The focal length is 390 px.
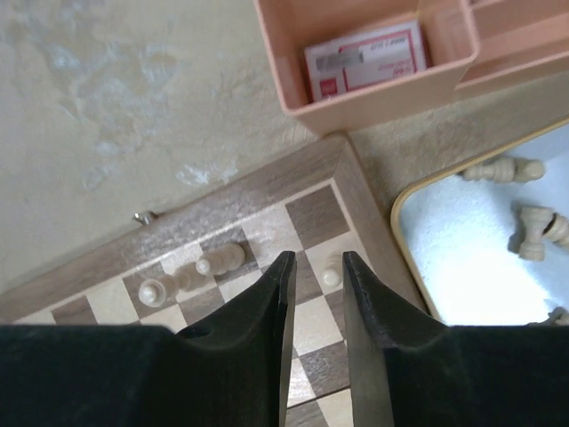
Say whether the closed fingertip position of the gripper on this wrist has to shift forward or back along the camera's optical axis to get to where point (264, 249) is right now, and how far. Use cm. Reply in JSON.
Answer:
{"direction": "forward", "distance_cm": 9.2}

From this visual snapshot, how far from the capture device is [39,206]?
30.9 centimetres

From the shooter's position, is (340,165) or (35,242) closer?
(340,165)

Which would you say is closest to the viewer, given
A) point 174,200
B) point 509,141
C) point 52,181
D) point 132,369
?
point 132,369

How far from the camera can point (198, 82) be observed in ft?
0.894

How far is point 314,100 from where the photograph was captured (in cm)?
23.6

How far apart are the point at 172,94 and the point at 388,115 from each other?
0.495 feet

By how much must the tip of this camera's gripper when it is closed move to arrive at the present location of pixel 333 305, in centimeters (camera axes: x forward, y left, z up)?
(8.2, -1.7, -3.8)

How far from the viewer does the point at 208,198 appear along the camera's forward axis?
248 millimetres

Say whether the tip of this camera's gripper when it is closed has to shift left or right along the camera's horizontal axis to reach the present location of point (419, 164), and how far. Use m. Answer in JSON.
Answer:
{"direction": "right", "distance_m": 0.072}

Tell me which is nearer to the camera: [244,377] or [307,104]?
[244,377]

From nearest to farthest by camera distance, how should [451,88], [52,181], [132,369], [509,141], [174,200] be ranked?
[132,369], [451,88], [509,141], [174,200], [52,181]

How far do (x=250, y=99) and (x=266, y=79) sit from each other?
0.017 m

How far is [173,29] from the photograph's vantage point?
275mm

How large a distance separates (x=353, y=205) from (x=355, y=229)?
1.4 centimetres

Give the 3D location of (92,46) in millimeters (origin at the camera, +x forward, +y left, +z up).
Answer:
(291, 136, 119)

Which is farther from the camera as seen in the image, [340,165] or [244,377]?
[340,165]

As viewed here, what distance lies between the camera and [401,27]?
221 millimetres

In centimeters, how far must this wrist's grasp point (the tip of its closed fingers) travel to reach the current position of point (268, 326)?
6.9

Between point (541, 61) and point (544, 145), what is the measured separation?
0.190 ft

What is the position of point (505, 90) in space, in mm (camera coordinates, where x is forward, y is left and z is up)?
(223, -134, 75)

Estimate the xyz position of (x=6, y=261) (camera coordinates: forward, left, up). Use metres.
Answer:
(0.319, 0.215, -0.037)

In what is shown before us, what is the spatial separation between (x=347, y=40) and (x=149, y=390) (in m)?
0.232

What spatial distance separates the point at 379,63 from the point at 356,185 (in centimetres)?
7.3

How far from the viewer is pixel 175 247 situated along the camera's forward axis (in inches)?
10.06

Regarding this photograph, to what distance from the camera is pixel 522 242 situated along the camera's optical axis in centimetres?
22.4

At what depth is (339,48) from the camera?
0.230 meters
